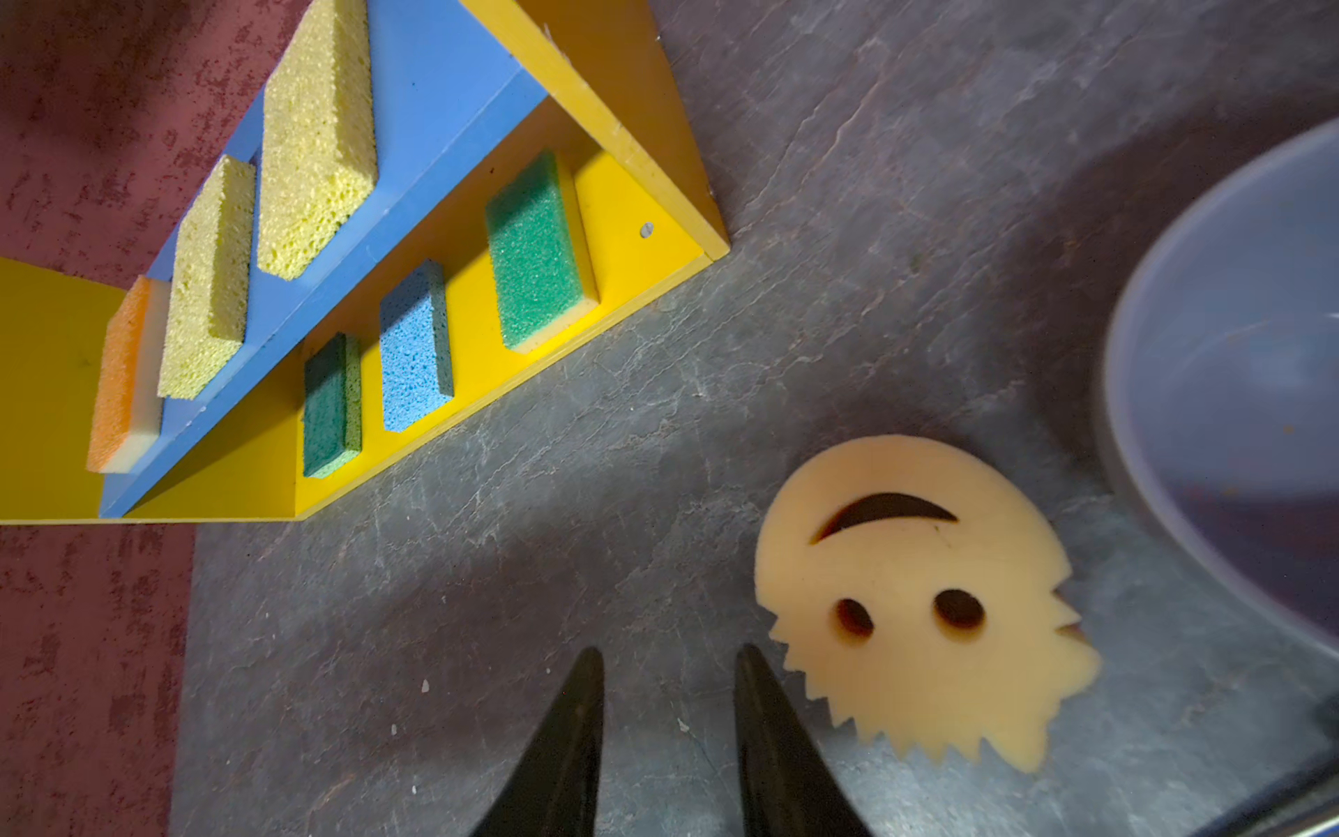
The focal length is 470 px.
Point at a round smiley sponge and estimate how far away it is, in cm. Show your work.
Pixel: (913, 565)
Opposite edges: (854, 718), (1003, 477)
Apparent span = √((1003 − 854)² + (718 − 477)²) = 283 px
True span ≈ 9.3 cm
Depth = focal length × true span / apparent span = 470 × 9.3 / 283 = 15.4 cm
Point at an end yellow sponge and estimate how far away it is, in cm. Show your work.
Pixel: (211, 268)
Opposite edges: (196, 395), (227, 156)
Apparent span = √((227 − 196)² + (395 − 156)²) = 241 px
True span ≈ 13.3 cm
Depth = focal length × true span / apparent span = 470 × 13.3 / 241 = 25.9 cm
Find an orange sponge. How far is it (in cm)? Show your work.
Pixel: (127, 408)
Opposite edges: (120, 472), (145, 277)
Apparent span = √((145 − 120)² + (472 − 277)²) = 197 px
True span ≈ 13.0 cm
Depth = focal length × true span / apparent span = 470 × 13.0 / 197 = 31.0 cm
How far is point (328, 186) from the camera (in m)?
0.19
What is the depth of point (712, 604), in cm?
23.9
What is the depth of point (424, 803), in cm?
32.5
